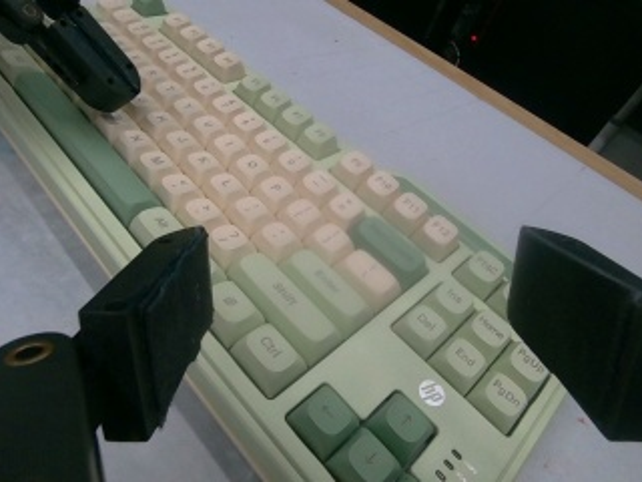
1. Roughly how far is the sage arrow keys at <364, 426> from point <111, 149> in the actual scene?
16.4 cm
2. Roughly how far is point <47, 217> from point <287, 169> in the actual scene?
11.4 cm
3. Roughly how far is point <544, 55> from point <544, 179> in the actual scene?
153.9 cm
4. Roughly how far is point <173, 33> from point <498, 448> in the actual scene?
29.8 cm
